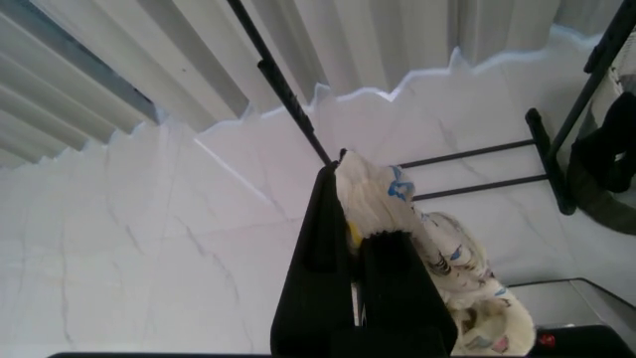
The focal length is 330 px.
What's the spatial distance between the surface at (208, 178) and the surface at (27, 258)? Approximately 1.13 meters.
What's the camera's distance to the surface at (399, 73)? Estimated at 1.40 meters.
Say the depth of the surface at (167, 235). 1.49 meters.
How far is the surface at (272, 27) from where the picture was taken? I'd estimate 1.19 meters.
